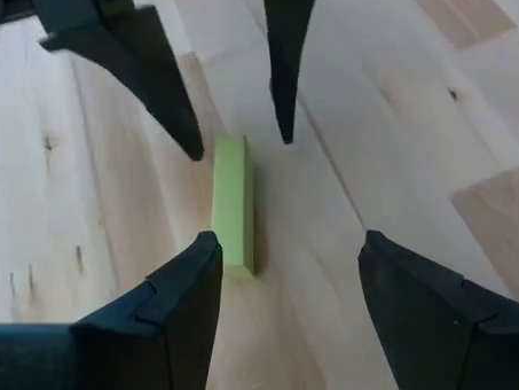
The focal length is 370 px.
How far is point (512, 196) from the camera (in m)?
0.173
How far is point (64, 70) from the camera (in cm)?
24.6
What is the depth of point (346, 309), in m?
0.163
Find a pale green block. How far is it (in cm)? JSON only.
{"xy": [233, 208], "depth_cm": 16.1}
